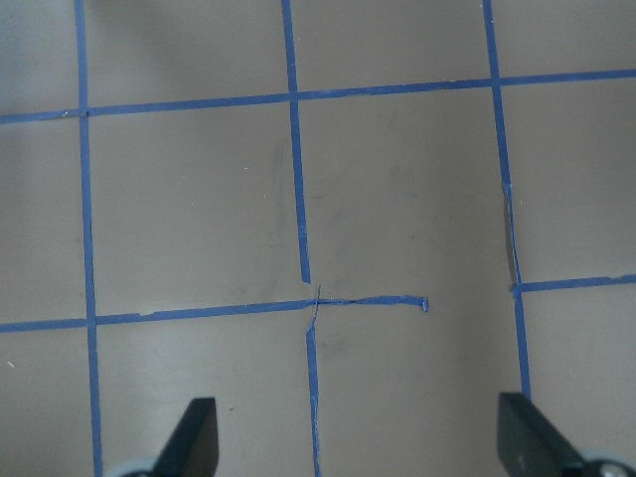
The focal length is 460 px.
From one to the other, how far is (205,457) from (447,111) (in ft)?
1.600

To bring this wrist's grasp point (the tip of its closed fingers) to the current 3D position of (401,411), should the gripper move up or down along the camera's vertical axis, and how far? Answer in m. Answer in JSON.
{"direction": "down", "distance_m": 0.134}

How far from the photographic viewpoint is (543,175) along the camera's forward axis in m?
0.530

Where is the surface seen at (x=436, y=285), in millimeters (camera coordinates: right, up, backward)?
(133, -52, -522)

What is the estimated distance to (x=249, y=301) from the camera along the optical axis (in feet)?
1.705

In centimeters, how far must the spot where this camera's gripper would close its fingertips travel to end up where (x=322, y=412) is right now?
37.8

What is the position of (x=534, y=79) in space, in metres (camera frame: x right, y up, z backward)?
(0.250, 0.186, -0.536)

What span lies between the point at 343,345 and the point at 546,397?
0.235 m

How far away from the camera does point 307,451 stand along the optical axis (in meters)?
0.511

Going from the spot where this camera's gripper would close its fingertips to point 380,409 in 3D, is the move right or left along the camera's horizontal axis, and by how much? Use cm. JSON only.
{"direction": "right", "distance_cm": 5.6}

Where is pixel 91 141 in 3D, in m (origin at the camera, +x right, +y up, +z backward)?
(-0.260, 0.113, -0.527)

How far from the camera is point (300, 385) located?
515 mm

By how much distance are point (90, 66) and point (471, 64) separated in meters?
0.441

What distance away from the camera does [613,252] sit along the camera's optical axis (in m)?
0.525

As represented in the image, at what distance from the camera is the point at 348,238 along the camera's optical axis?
52.4cm

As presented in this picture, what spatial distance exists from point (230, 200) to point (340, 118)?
0.516 ft

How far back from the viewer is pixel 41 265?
51.9cm

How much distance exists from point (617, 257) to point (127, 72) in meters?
0.602

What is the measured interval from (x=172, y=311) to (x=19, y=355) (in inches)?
6.99

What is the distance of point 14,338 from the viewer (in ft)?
1.689

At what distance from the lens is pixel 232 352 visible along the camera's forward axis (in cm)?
51.7

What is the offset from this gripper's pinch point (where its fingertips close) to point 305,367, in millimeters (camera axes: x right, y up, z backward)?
(-28, -85, -356)
